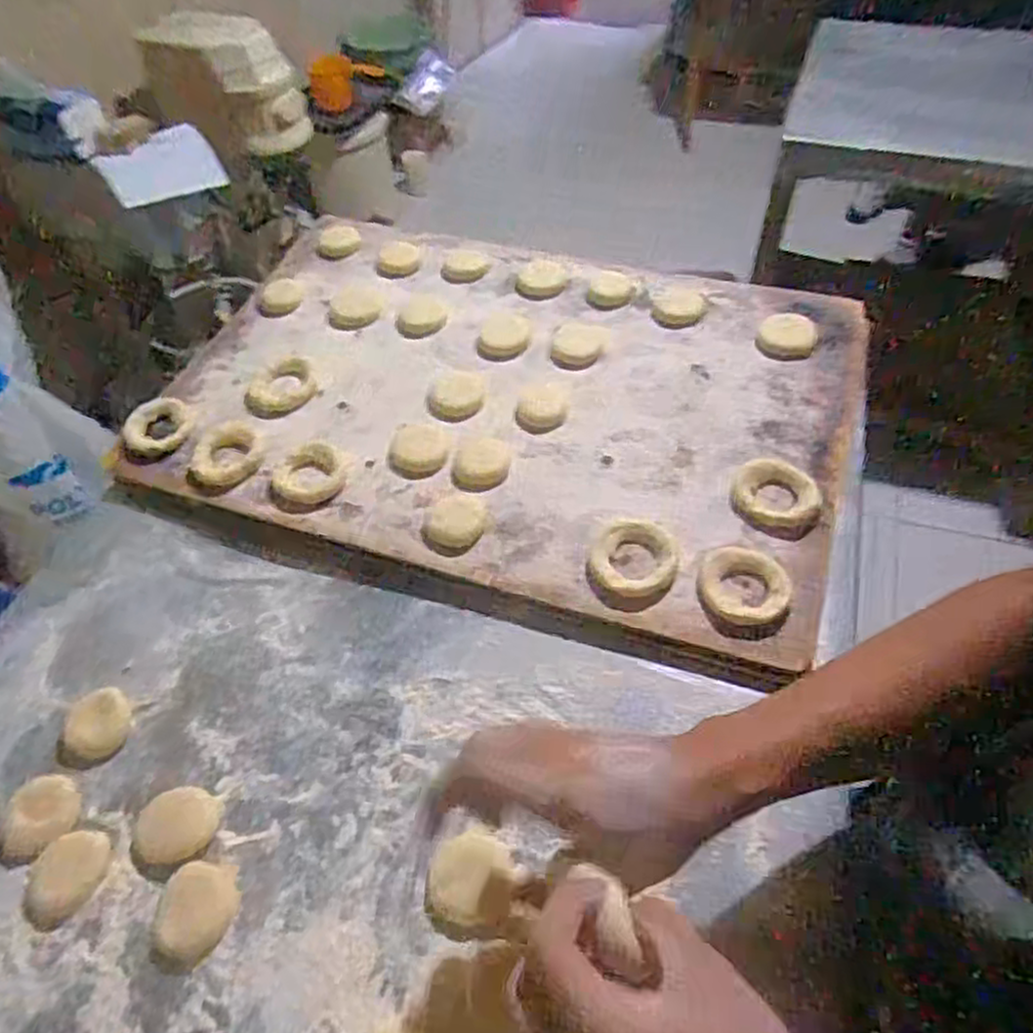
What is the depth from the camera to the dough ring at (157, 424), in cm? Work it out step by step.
Opposite edges: (121, 428), (192, 427)
Real size across the view ≈ 6.5 cm
Size in pixels = √((192 − 121)² + (428 − 427)²) = 71 px
Focal length ≈ 740 px
Distance from the camera = focal length × real size ÷ size in pixels = 740 × 6.5 ÷ 71 = 67.7 cm
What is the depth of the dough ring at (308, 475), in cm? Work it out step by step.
Opposite edges: (271, 475), (346, 475)
Real size across the view ≈ 6.5 cm
Size in pixels = 346 − 271 = 75 px
Distance from the camera = focal length × real size ÷ size in pixels = 740 × 6.5 ÷ 75 = 64.1 cm
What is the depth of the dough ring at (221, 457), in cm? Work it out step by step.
Opposite edges: (190, 457), (263, 457)
Real size across the view ≈ 6.5 cm
Size in pixels = 263 − 190 = 73 px
Distance from the camera = focal length × real size ÷ size in pixels = 740 × 6.5 ÷ 73 = 65.9 cm
